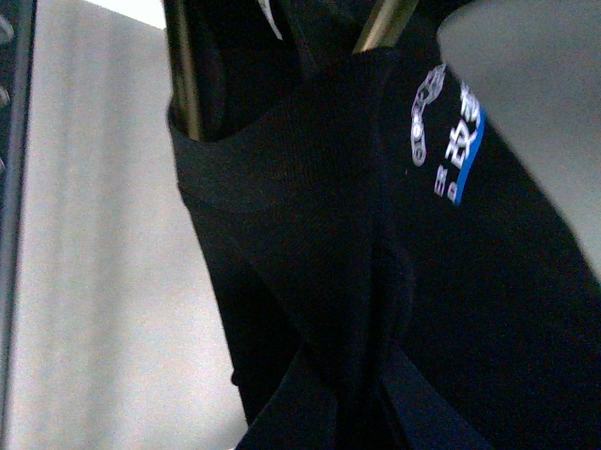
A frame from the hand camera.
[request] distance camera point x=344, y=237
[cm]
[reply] 7.2 cm
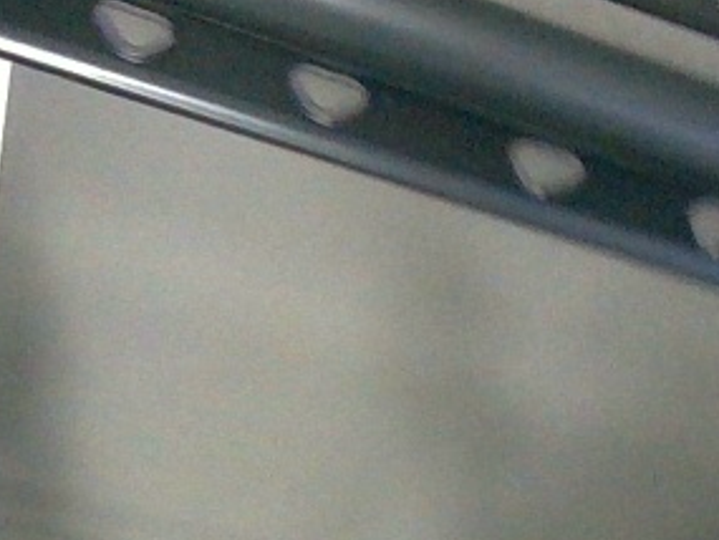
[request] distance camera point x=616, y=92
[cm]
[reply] 27.8 cm
